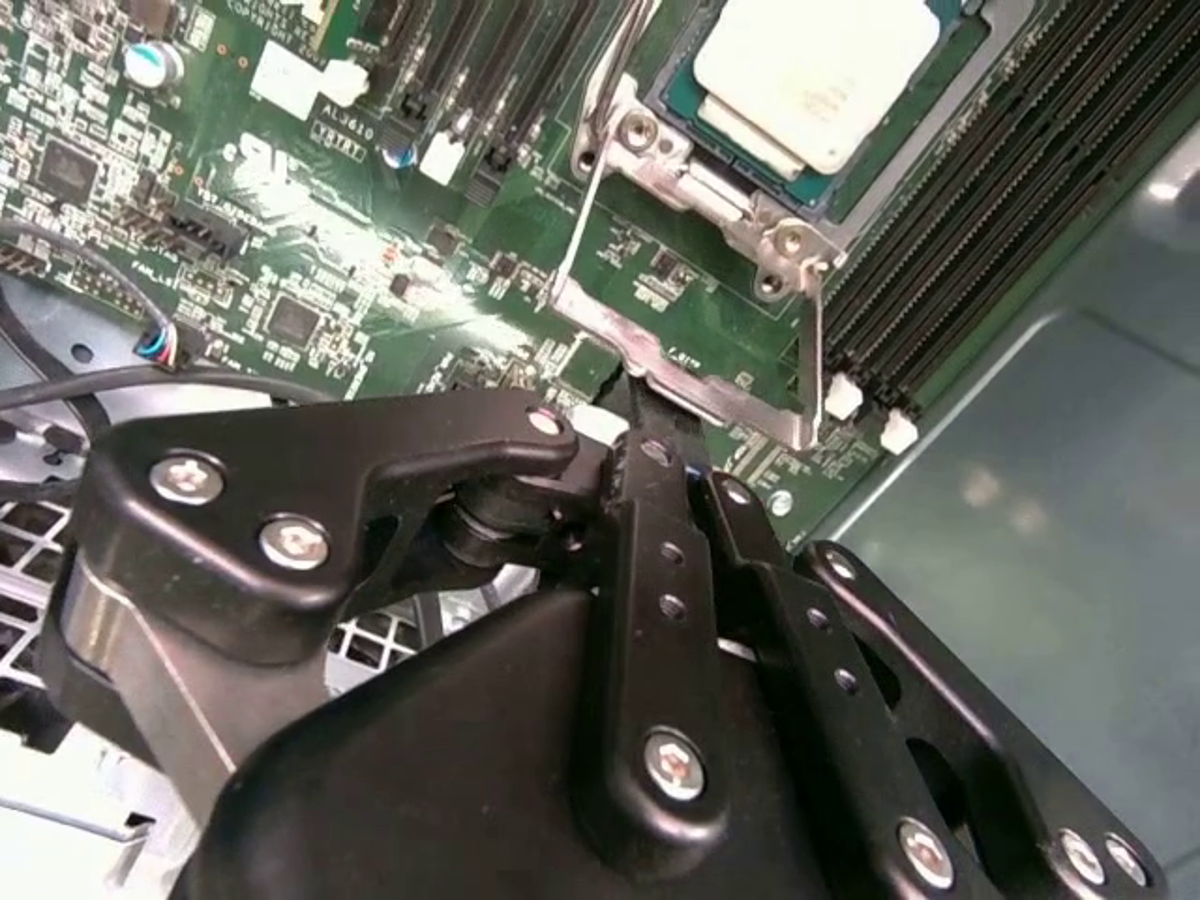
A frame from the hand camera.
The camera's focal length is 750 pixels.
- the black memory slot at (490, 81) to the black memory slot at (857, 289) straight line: 104 mm
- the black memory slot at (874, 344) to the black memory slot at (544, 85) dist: 107 mm
